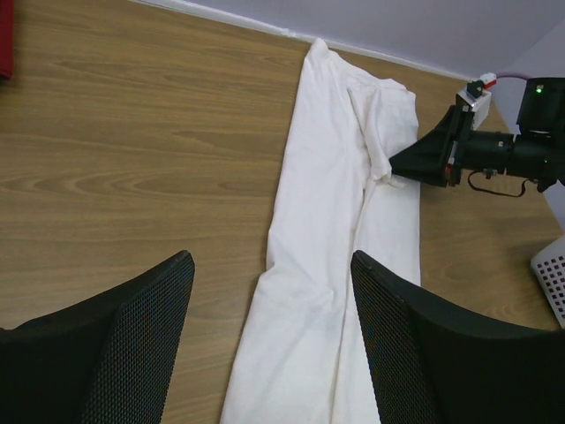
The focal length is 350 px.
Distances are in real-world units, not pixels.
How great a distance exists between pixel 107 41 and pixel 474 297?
63.0cm

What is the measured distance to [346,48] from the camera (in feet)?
2.211

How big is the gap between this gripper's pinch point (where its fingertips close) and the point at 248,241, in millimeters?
260

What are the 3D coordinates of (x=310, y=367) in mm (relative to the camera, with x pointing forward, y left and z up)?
(369, -27, -162)

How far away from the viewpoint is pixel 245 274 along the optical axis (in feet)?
1.272

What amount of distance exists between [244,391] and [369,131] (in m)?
0.425

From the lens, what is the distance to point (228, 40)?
1.794ft

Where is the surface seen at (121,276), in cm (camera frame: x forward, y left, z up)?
(33.7, 16.0, -5.9)

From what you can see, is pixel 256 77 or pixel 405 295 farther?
pixel 256 77

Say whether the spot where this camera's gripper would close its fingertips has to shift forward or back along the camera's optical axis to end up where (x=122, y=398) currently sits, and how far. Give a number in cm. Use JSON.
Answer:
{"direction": "back", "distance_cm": 6.1}

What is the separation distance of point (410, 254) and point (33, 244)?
45.3cm

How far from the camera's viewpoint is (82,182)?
0.362m

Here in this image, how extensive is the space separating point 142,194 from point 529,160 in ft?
1.574

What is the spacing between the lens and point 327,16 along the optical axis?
24.42 inches

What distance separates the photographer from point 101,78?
1.395ft

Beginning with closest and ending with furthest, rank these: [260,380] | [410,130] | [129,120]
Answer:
[260,380] < [129,120] < [410,130]

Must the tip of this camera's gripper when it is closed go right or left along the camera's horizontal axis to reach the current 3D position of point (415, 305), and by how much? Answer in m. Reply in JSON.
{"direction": "right", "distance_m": 0.040}

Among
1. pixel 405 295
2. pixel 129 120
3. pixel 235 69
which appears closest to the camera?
pixel 405 295

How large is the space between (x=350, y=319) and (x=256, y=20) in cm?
51.8

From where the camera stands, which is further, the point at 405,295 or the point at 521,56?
the point at 521,56

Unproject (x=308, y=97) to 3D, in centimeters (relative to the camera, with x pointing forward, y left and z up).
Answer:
(55.6, -3.8, 19.1)

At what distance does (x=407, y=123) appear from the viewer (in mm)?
624

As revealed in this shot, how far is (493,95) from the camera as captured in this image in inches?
33.89

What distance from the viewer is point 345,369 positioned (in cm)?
38.3

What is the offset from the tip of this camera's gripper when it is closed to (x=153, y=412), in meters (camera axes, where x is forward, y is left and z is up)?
(-0.042, 0.035, -0.043)

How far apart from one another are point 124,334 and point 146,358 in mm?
18
